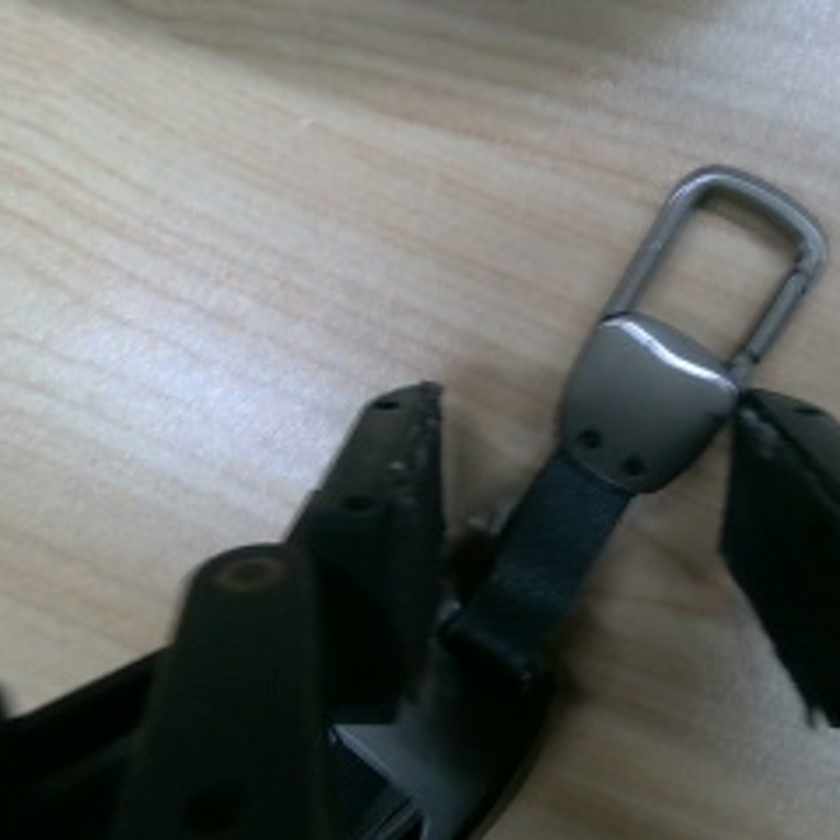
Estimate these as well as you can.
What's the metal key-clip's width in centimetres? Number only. 2.1
